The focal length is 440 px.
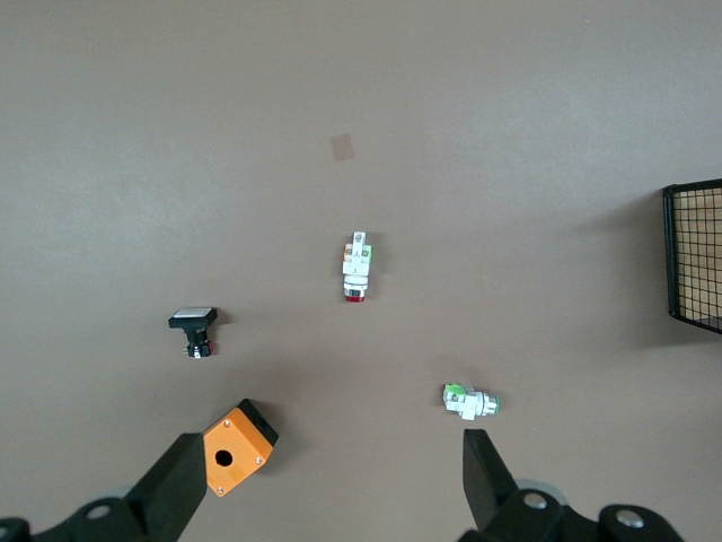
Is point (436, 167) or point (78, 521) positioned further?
point (436, 167)

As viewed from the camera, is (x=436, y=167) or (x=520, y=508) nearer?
(x=520, y=508)

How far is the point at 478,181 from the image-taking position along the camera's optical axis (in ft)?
1.700

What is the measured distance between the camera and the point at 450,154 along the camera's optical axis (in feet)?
1.694

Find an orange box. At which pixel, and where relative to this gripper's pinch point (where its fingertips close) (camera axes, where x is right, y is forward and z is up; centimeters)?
(237, 447), offset (-14.0, 35.1, -14.1)

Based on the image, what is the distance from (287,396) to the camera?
56.9 centimetres

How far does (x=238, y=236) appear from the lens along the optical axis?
0.546 meters

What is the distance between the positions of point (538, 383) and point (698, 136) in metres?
0.340

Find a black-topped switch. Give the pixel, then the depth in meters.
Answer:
(195, 329), 0.536 meters

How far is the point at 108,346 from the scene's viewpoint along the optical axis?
1.892 ft

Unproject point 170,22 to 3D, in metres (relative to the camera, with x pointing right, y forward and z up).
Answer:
(-0.231, 0.517, 0.303)

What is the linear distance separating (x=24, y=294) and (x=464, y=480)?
0.648 metres

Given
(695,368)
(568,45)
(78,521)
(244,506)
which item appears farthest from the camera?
(244,506)

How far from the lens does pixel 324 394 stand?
566 mm

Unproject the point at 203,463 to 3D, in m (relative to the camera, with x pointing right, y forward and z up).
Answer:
(-0.056, 0.151, -0.065)

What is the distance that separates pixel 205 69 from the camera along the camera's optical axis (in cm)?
52.2

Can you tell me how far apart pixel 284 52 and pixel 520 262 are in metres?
0.376

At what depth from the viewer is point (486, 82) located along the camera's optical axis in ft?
1.651

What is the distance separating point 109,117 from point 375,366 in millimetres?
453
